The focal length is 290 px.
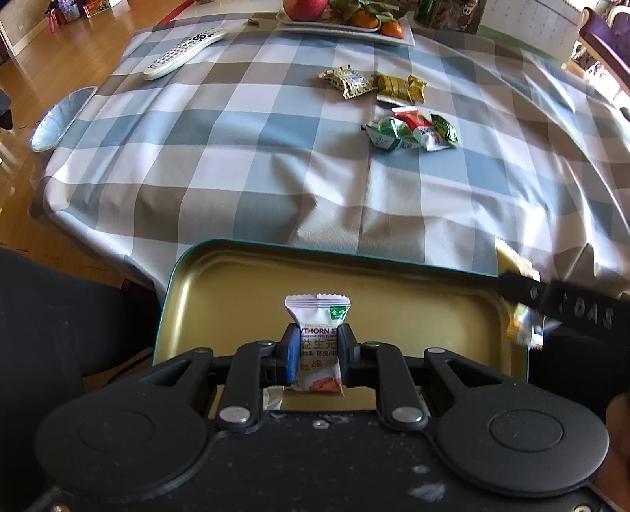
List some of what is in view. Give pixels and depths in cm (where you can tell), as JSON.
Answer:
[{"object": "remote control", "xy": [183, 53], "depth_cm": 36.6}, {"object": "checked tablecloth", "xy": [236, 157], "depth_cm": 31.3}, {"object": "foil dish", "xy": [58, 117]}, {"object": "small white hawthorn snack packet", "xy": [318, 338], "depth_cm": 13.8}, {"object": "red apple", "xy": [304, 8], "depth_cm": 36.3}, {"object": "dark seat", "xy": [58, 314]}]

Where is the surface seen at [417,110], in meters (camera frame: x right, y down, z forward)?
(0.130, -0.205, 0.353)

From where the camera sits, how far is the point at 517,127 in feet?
1.23

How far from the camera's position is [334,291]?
0.835ft

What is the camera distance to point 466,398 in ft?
0.20

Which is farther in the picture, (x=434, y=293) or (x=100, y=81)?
(x=100, y=81)

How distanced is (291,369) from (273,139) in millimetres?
288

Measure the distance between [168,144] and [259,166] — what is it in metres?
0.14

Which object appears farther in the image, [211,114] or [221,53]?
[221,53]

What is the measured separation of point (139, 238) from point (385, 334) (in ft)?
0.92

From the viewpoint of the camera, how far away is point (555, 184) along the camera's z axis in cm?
33.7

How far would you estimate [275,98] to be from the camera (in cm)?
35.4

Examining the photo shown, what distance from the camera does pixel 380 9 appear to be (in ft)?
1.20

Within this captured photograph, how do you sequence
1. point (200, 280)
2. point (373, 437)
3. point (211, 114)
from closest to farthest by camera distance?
point (373, 437) < point (200, 280) < point (211, 114)

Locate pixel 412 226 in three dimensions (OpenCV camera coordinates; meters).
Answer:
(0.088, -0.032, 0.281)

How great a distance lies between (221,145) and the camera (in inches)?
12.54

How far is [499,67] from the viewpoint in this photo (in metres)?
0.42

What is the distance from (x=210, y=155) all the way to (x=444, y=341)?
320 mm
